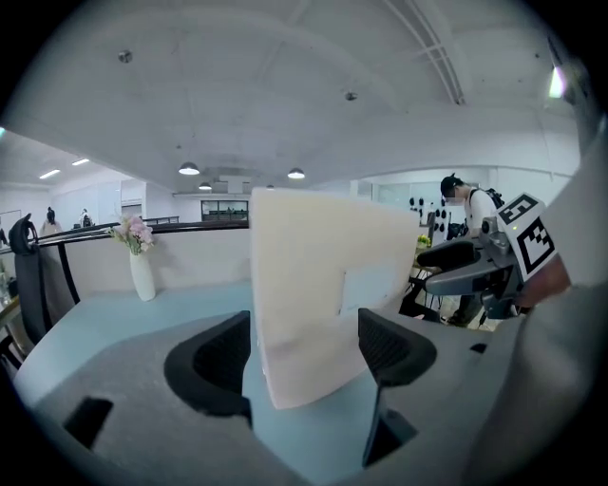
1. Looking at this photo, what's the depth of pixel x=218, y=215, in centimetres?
585.4 centimetres
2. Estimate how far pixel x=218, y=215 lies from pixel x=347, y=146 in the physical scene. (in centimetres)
573.9 centimetres
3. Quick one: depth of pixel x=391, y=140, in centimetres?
246.0 centimetres
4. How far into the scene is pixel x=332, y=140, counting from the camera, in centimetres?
380.3 centimetres
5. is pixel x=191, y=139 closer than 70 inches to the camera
no
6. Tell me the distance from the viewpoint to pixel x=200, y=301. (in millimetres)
430 millimetres
